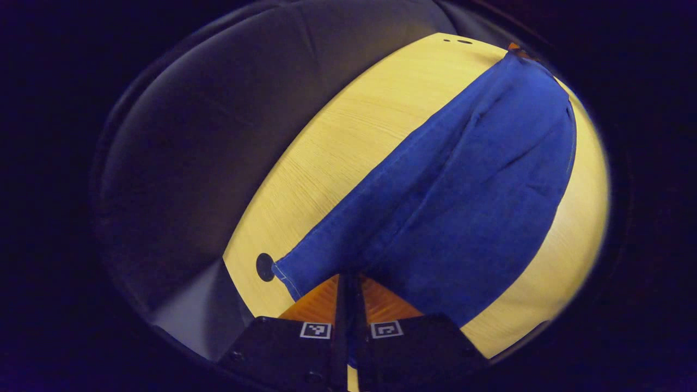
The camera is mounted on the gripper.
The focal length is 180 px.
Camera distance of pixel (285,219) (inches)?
approximately 9.1 inches
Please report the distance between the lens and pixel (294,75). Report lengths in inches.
approximately 6.7 inches
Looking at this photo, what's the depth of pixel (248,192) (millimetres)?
approximately 269 millimetres
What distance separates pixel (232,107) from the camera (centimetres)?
approximately 14.1 centimetres
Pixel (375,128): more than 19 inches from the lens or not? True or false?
false
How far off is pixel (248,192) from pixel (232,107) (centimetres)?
approximately 17.1 centimetres
